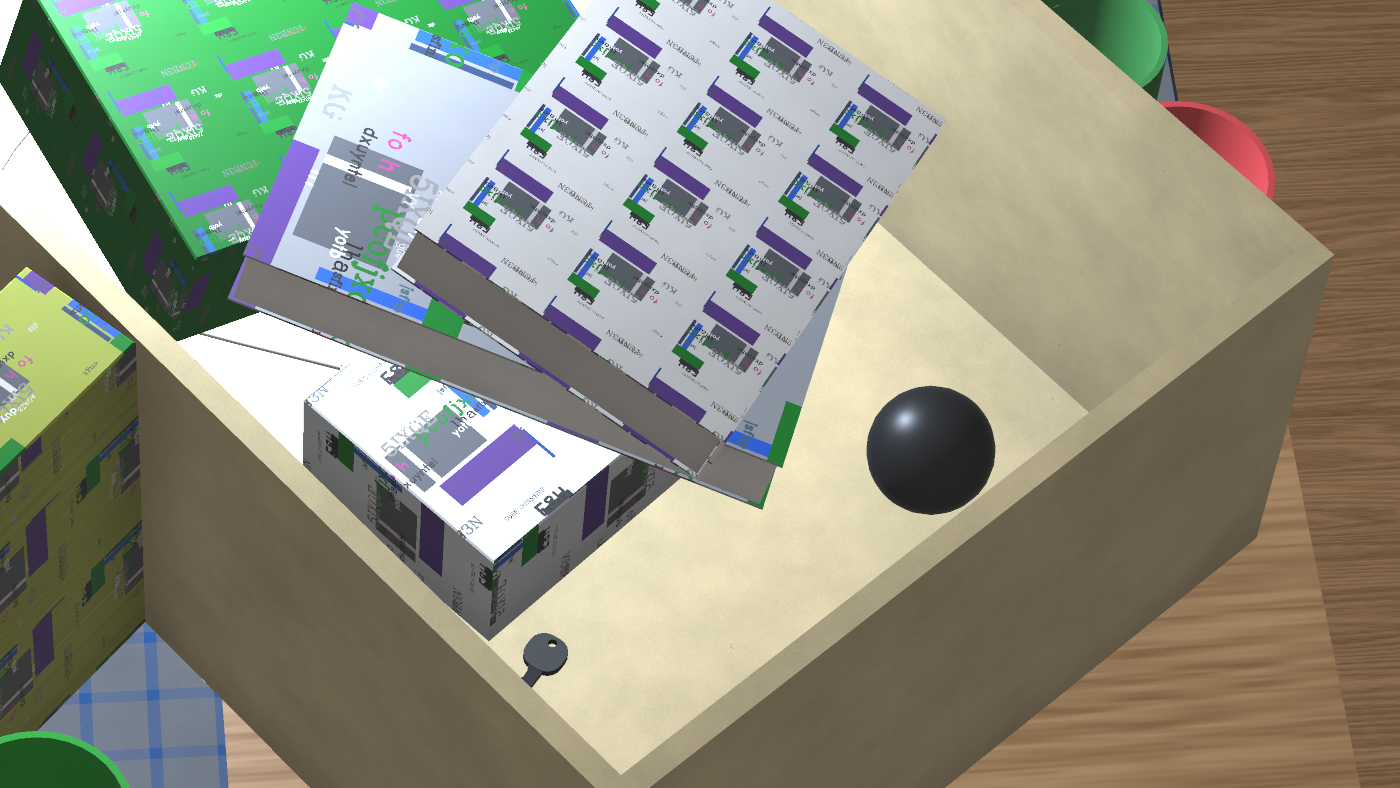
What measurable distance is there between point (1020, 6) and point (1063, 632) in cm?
26.6

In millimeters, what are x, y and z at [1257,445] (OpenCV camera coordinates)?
(239, 22, 2422)

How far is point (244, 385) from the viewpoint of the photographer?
251.6 centimetres

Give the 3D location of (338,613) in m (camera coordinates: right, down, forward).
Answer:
(-0.145, 0.088, 2.267)

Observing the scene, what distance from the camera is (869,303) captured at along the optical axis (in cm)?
256.2

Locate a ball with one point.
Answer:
[930,450]

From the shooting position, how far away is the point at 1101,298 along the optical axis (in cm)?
247.0

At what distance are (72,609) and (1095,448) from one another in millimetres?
439

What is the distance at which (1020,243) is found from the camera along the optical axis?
2.497 metres

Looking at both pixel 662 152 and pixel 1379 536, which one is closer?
pixel 662 152

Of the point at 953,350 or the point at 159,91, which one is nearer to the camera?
the point at 159,91

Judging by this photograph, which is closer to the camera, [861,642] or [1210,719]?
[861,642]

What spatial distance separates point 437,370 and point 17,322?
17.2cm

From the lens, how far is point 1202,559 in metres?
2.473

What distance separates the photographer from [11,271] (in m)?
2.330

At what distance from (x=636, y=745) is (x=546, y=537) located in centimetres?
9.7

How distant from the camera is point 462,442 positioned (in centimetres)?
242.8

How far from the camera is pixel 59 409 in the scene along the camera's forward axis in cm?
224.7
